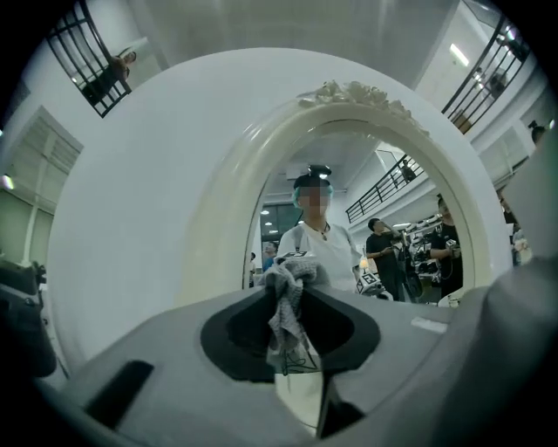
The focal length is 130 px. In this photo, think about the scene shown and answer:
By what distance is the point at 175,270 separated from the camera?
0.311ft

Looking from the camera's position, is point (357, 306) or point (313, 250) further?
point (313, 250)

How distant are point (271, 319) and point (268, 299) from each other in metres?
0.019

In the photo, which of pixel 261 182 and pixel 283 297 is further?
pixel 261 182

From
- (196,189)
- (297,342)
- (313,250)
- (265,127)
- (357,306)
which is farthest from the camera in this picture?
(313,250)

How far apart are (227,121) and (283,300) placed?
213 mm

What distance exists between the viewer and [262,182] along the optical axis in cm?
13.8

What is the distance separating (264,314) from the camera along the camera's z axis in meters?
0.087

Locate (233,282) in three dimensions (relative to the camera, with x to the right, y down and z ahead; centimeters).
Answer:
(-4.3, 5.3, 10.6)

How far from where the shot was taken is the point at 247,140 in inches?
5.04

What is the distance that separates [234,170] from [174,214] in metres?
0.073

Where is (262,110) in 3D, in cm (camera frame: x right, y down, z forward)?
(-2.7, -15.2, 14.7)

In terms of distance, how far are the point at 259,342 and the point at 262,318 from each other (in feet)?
0.063

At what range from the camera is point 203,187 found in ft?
0.378

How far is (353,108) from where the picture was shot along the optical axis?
176mm

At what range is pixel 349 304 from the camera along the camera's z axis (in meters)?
0.066

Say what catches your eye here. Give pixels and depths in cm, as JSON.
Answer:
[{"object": "small grey knitted cloth", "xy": [285, 301], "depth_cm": 9.8}]

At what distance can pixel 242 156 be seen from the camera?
121 millimetres
